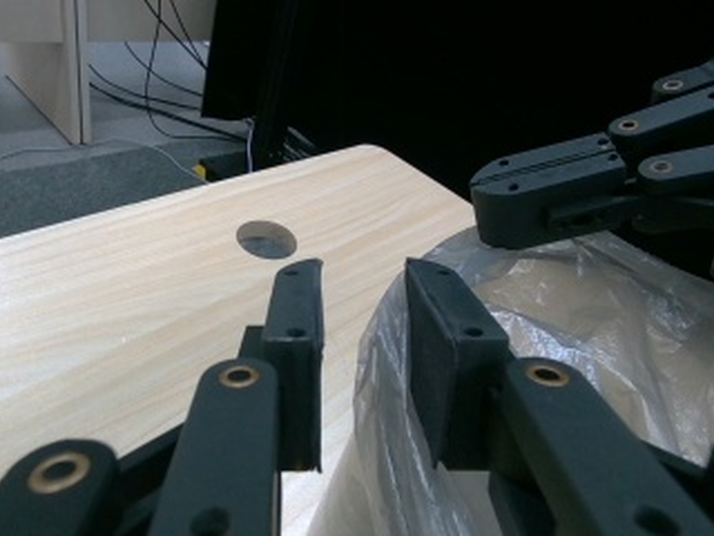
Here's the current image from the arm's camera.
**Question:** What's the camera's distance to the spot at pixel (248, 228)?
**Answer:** Depth: 39.6 cm.

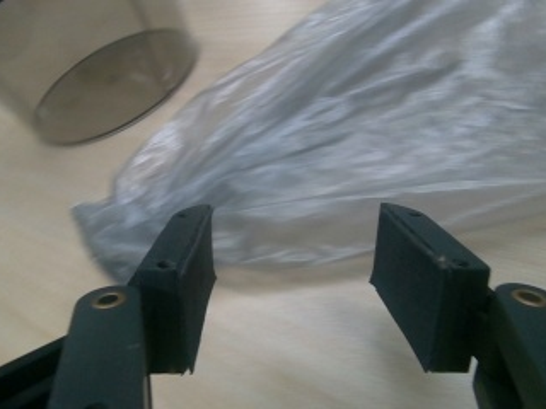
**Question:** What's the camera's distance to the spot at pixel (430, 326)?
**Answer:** Depth: 7.4 cm.

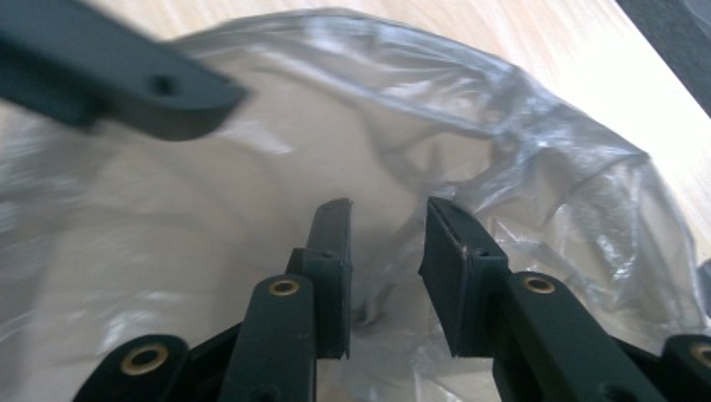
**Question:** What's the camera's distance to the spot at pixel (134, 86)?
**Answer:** Depth: 4.7 cm.

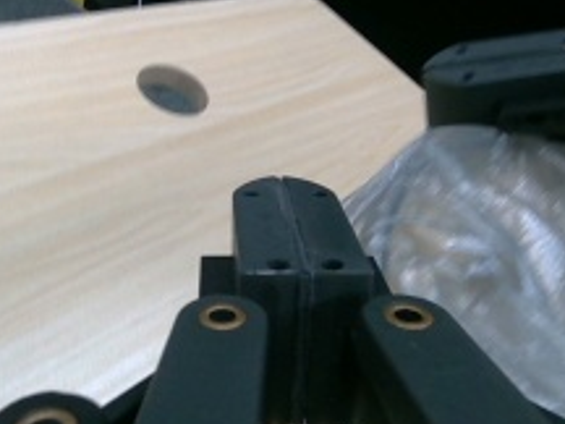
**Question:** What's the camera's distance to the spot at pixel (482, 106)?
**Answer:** Depth: 16.0 cm.

